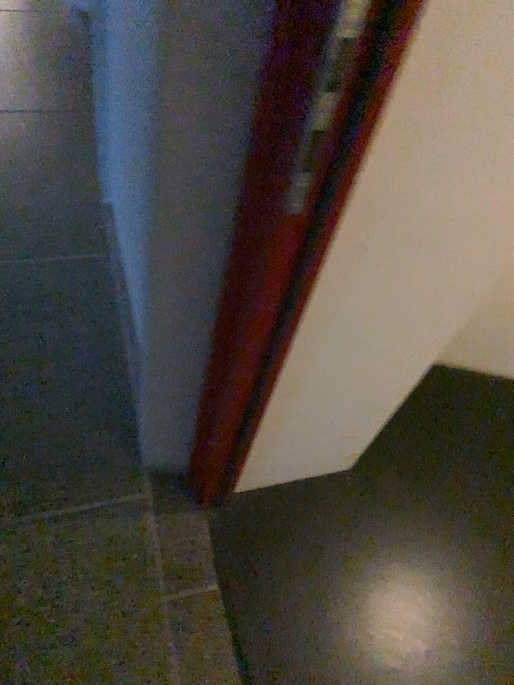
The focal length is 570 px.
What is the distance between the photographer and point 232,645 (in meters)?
1.12

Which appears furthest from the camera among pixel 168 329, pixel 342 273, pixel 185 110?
pixel 168 329

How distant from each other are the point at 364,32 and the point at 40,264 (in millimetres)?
1313

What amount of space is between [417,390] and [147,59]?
40.4 inches

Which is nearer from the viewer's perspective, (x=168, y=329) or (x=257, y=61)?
(x=257, y=61)

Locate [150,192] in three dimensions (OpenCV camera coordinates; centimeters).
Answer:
(-18, -24, 95)

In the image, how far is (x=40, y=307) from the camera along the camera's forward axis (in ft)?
4.91

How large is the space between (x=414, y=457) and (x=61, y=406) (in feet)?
2.87

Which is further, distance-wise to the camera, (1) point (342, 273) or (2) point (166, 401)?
(2) point (166, 401)

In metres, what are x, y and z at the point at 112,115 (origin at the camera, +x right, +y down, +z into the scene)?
(-0.43, -0.66, 1.69)

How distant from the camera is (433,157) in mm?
584

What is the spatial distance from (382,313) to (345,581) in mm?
698

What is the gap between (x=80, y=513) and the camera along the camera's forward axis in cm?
121

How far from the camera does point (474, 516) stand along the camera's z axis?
4.46ft

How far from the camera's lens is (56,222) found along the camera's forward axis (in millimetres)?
1679

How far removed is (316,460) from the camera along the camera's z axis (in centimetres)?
127

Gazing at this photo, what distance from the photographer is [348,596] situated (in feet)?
3.94

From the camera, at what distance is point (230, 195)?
24.8 inches

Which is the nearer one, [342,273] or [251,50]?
[251,50]

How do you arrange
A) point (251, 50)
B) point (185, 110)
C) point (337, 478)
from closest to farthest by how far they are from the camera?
point (251, 50)
point (185, 110)
point (337, 478)

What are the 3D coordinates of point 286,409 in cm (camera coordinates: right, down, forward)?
(5, 13, 100)

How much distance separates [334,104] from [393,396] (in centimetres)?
67

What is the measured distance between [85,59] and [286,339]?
1.92m
